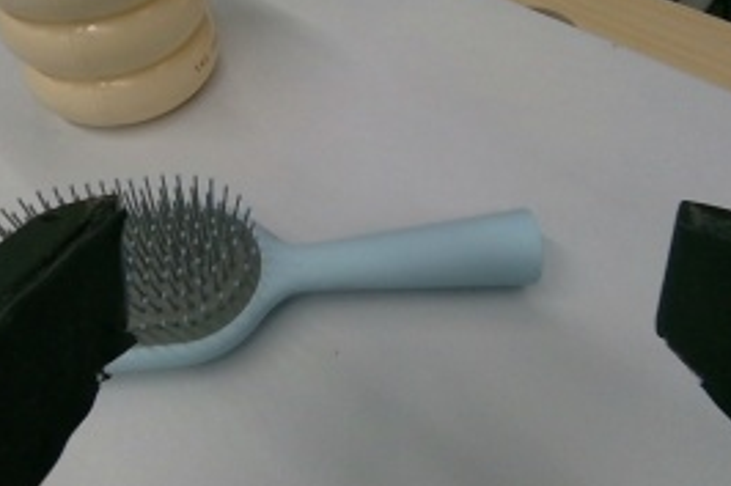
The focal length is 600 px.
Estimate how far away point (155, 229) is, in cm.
23.6
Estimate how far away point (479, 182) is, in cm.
28.2
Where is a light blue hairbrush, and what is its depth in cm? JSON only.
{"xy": [212, 270], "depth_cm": 22.8}
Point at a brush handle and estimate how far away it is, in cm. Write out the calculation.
Pixel: (476, 251)
Endpoints: (264, 275), (540, 245)
Span in the image = √((540 − 264)² + (275 − 245)²) = 278 px
True span ≈ 10.8 cm
Distance = focal length × true span ÷ span in the image = 600 × 10.8 ÷ 278 = 23.3 cm
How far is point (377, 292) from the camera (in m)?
0.25
